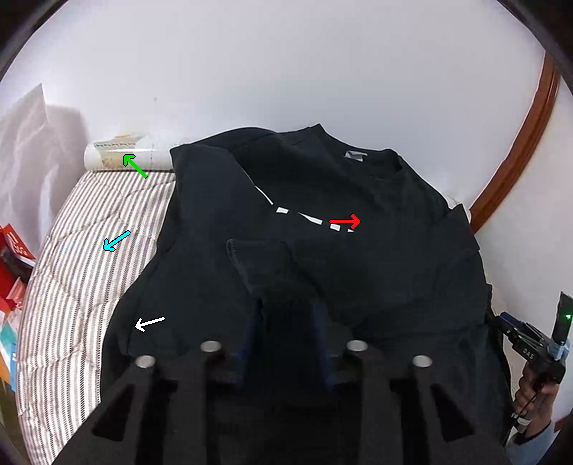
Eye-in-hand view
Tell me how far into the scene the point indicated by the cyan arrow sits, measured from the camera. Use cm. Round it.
About 17 centimetres.

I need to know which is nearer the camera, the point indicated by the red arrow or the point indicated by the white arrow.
The point indicated by the white arrow.

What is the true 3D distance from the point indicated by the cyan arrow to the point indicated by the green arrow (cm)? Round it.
About 13 centimetres.

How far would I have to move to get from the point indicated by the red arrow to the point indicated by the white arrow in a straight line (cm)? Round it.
About 28 centimetres.

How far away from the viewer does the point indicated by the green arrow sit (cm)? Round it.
About 22 centimetres.

